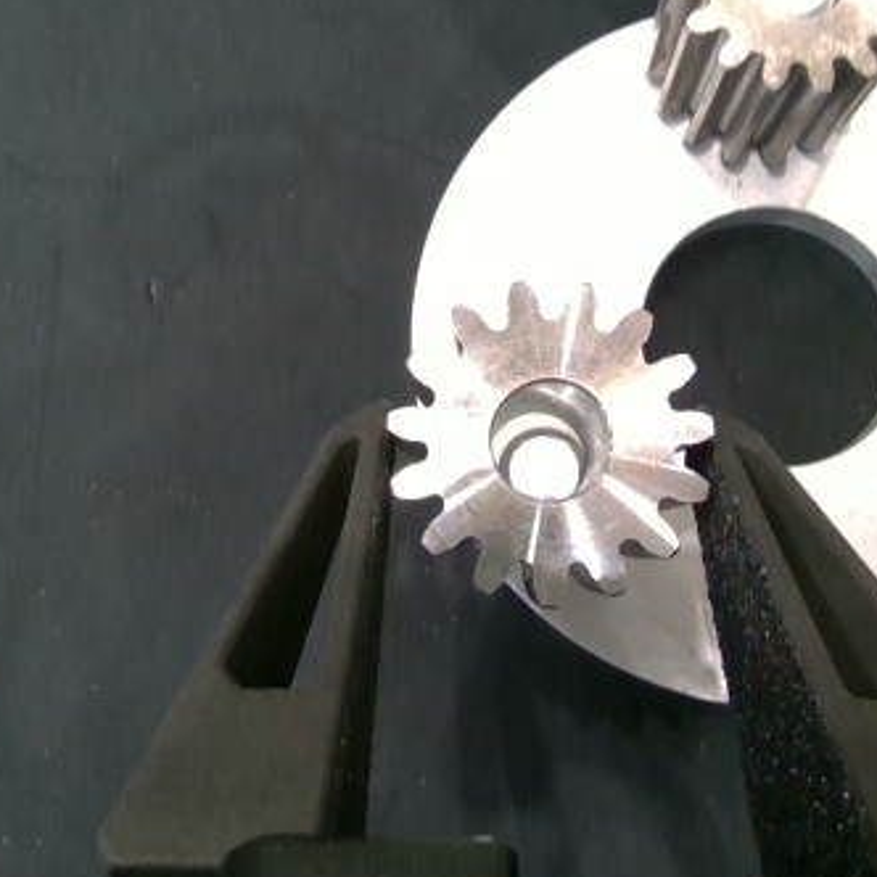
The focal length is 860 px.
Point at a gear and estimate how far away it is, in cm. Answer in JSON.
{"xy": [553, 431], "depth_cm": 11.1}
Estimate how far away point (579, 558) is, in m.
0.104
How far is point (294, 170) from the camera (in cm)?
18.0
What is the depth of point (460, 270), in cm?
17.0
